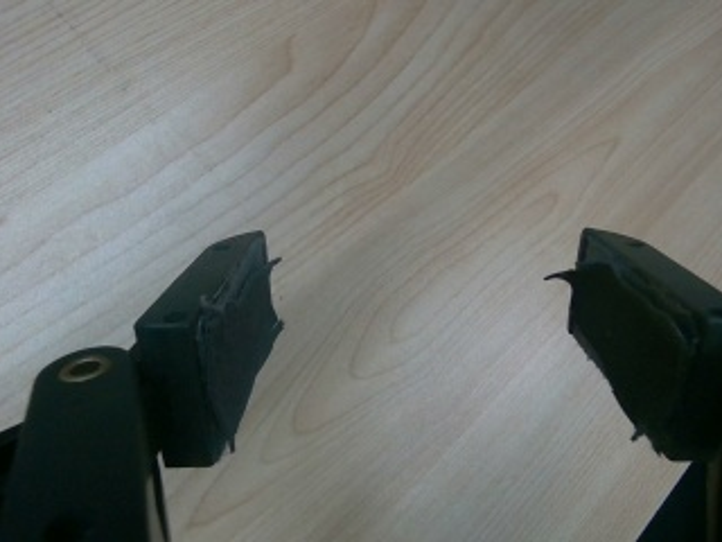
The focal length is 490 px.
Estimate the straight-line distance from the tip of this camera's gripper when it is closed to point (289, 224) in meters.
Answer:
0.104

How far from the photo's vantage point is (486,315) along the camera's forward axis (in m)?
0.206

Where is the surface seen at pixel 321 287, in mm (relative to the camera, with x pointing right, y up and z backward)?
(-16, -7, -198)

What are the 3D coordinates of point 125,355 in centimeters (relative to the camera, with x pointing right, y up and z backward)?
(-3.5, -1.3, -7.5)

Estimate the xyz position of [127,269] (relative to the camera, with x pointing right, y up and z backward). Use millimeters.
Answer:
(-88, 0, -189)

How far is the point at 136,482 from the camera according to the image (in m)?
0.053

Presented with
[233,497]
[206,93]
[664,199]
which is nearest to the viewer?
[233,497]

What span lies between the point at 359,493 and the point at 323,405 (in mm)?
35

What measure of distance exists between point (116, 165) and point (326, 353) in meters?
0.110

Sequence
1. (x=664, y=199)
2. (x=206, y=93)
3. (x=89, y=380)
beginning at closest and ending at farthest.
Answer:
1. (x=89, y=380)
2. (x=206, y=93)
3. (x=664, y=199)

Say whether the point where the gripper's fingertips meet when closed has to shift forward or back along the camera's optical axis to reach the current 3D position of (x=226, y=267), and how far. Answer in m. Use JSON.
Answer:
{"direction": "back", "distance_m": 0.017}

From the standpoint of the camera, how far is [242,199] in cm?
20.1

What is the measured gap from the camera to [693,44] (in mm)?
259

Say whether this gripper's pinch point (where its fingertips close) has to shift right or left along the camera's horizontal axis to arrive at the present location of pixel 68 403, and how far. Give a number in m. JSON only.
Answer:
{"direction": "left", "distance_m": 0.049}

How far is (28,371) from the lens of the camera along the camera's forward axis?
0.579 feet

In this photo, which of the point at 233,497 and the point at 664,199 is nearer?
the point at 233,497

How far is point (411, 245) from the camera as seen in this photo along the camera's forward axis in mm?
208

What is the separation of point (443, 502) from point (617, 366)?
0.409 feet

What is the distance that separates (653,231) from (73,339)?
0.831 feet

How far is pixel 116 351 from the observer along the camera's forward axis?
0.076m

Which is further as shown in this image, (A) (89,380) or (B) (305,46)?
(B) (305,46)

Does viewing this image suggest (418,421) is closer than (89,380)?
No

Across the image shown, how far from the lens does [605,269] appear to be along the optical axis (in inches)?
3.51

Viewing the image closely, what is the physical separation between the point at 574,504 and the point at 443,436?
0.062 metres

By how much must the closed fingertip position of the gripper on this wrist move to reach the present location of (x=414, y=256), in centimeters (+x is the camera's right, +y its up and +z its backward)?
(1.2, 0.2, -10.0)

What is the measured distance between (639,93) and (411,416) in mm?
202

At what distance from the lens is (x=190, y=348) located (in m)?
0.073
